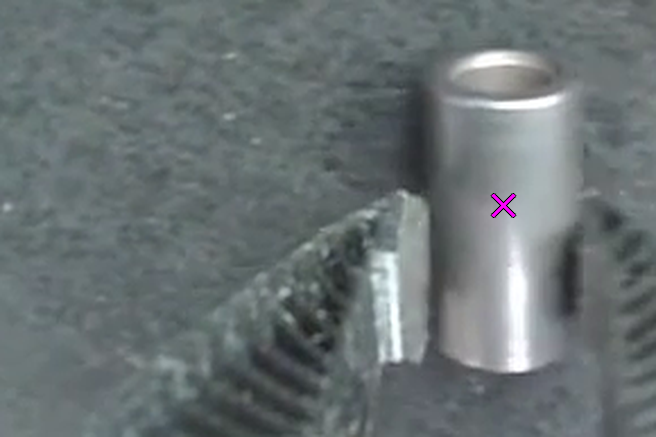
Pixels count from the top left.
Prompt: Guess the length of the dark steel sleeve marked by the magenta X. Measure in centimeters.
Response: 4.0 cm

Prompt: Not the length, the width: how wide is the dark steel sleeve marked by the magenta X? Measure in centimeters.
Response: 1.9 cm

